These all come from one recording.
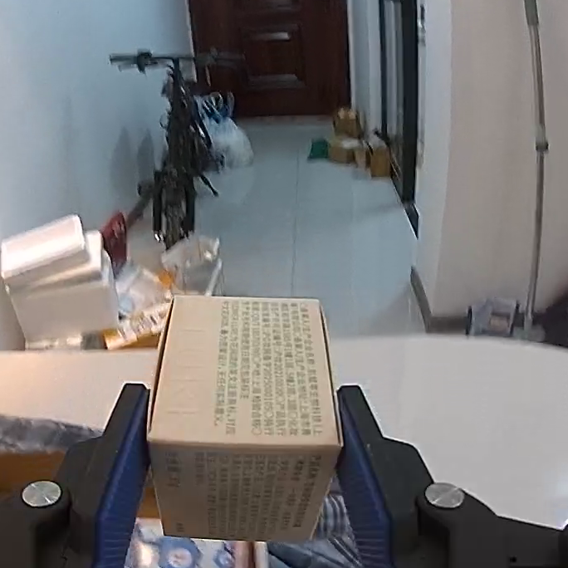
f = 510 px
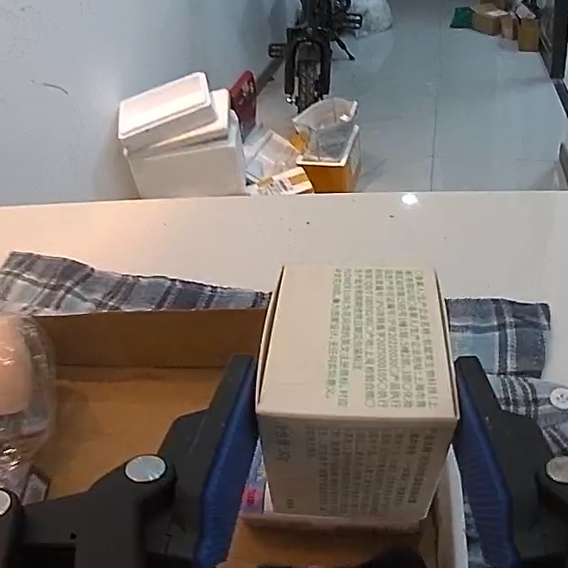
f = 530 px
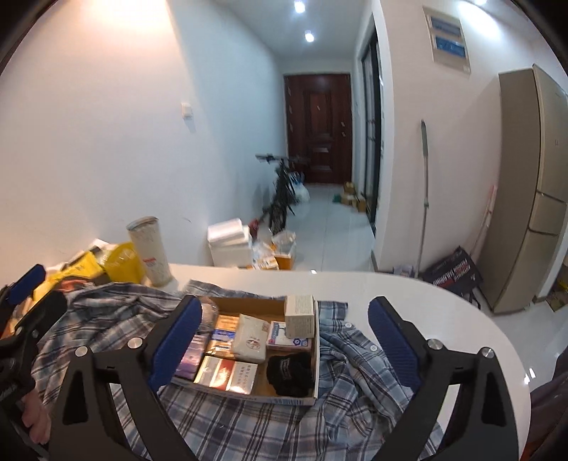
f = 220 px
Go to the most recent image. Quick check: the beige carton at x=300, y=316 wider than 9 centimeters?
No.
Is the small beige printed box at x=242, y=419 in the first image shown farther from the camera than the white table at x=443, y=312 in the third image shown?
No.
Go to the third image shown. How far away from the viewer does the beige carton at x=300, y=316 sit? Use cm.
About 29.5 centimeters.
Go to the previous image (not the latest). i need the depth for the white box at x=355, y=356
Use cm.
About 11.3 centimeters.
